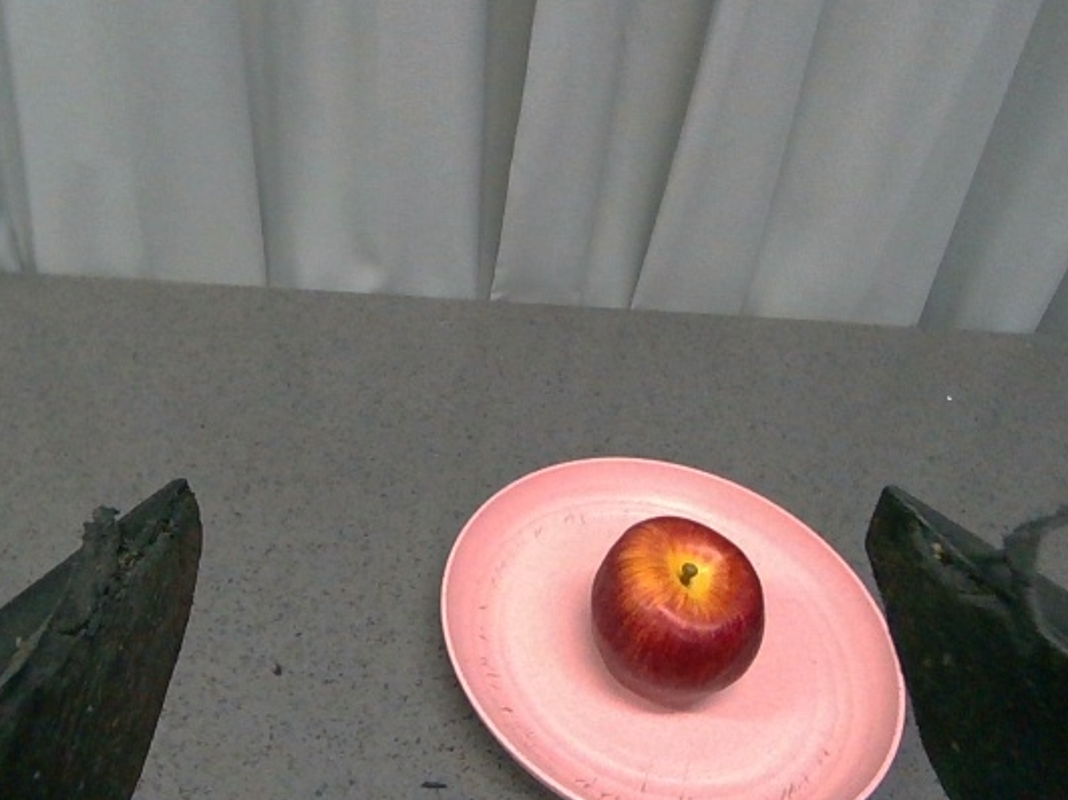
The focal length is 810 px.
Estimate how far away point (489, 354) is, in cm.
63.6
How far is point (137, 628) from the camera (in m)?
0.082
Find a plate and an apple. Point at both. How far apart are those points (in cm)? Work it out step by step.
Plate: pixel (787, 748), depth ≈ 36.6 cm
Apple: pixel (676, 602), depth ≈ 34.9 cm
Difference across the image ≈ 9.3 cm
Depth difference = 36.6 - 34.9 = 1.7 cm
Straight-line distance = sqrt(difference across the image^2 + depth difference^2) = sqrt(9.3^2 + 1.7^2) = 9.5 cm
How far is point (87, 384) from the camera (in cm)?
57.2
